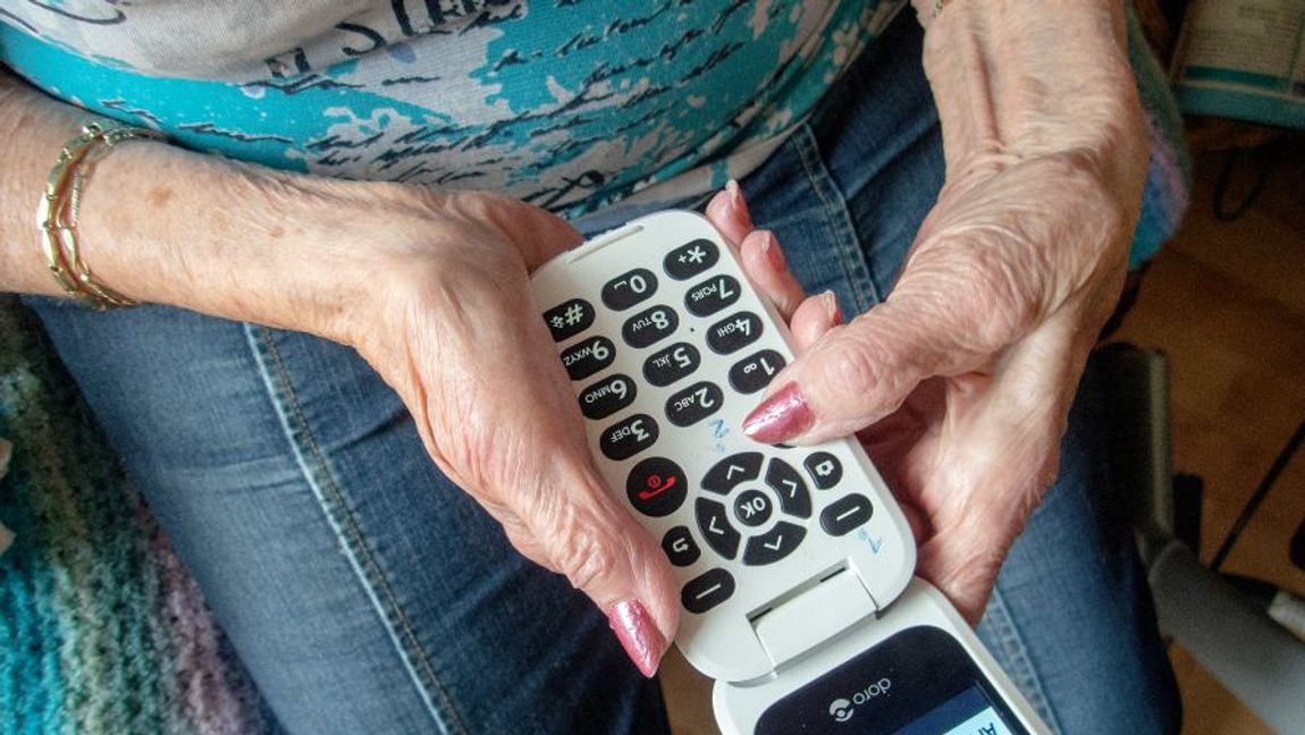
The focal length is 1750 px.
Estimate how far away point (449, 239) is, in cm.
48.3
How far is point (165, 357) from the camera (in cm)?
58.2
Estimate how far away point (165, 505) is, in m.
0.600
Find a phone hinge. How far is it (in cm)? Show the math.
Location: (814, 615)
Edges: (762, 644), (864, 585)
Size in the image = sqrt((864 - 762)**2 + (644 - 585)**2) = 118 px
Real size ~ 3.3 cm
Distance = focal length * real size / size in the image = 1750 * 3.3 / 118 = 48.9 cm
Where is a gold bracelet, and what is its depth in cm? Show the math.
Location: (69, 210)
Edges: (69, 294), (89, 123)
Size in the image = sqrt((89 - 69)**2 + (294 - 123)**2) = 172 px
Real size ~ 5.3 cm
Distance = focal length * real size / size in the image = 1750 * 5.3 / 172 = 53.9 cm
